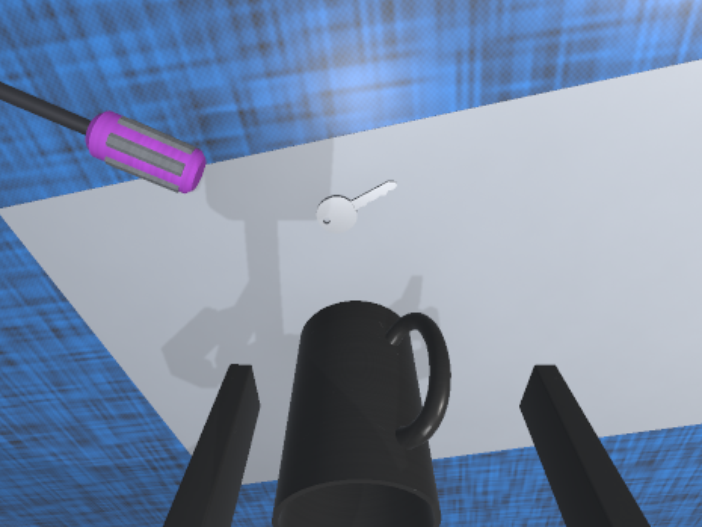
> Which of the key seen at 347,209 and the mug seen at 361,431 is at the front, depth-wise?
The mug.
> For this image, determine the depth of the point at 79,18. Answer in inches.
Roughly 6.6 in.
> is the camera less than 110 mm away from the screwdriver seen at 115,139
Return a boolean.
False
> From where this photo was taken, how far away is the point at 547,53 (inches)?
Roughly 6.8 in.
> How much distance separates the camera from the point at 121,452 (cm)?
Roughly 35.1 cm.
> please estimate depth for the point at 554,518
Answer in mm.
Roughly 427 mm.
